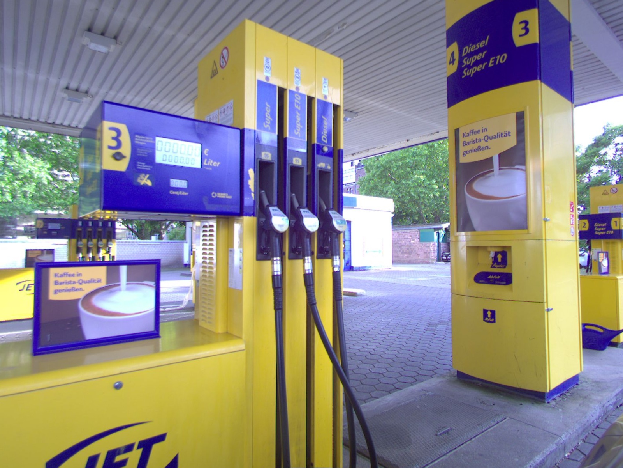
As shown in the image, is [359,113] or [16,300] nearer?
[359,113]

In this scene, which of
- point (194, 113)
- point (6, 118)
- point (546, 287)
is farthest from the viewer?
point (546, 287)

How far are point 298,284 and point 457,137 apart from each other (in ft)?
24.1

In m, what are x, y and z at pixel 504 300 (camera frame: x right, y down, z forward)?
(5.41, 1.78, 10.78)

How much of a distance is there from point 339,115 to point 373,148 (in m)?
12.2

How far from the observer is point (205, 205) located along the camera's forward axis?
1552mm

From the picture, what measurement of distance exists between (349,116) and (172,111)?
83cm

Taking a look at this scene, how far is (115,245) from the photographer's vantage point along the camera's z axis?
24.6 ft

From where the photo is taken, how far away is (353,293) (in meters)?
11.2

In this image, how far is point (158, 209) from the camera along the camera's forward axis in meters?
1.41

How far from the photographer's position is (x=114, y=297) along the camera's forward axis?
24.7 feet

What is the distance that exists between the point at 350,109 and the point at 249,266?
20.5 meters

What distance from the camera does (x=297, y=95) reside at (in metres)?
1.56

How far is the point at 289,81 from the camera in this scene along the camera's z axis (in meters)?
1.40

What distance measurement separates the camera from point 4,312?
6511mm

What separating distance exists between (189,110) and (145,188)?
31 centimetres

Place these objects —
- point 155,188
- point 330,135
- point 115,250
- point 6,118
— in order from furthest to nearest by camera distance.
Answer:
point 6,118 → point 115,250 → point 330,135 → point 155,188

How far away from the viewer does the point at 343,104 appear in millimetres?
1735

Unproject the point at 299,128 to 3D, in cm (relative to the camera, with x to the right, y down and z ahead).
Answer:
(-6, -49, 185)

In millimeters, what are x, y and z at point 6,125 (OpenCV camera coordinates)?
(-8182, -2800, 10432)

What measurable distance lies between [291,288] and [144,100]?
9593mm

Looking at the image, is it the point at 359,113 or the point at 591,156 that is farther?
the point at 591,156

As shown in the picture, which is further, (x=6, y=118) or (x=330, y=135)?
(x=6, y=118)
